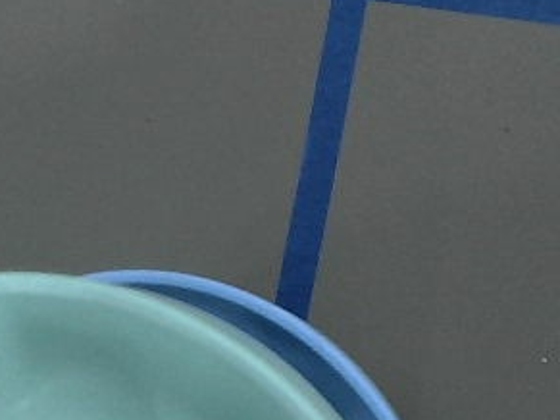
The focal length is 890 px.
- In terms of distance to the camera, which is greater: the spot at pixel column 330, row 31 or the spot at pixel column 187, row 388? Format: JSON
- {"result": "spot at pixel column 330, row 31"}
- In terms of distance to the camera, which is greater: the spot at pixel column 274, row 110 or the spot at pixel column 272, row 372? Format: JSON
- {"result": "spot at pixel column 274, row 110"}
- In terms of distance to the camera, which is greater: the spot at pixel column 89, row 393 or the spot at pixel column 179, row 222? Format: JSON
- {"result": "spot at pixel column 179, row 222"}
- Would you say the spot at pixel column 83, row 45 lies more than 100 mm from where the camera is? Format: JSON
- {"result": true}
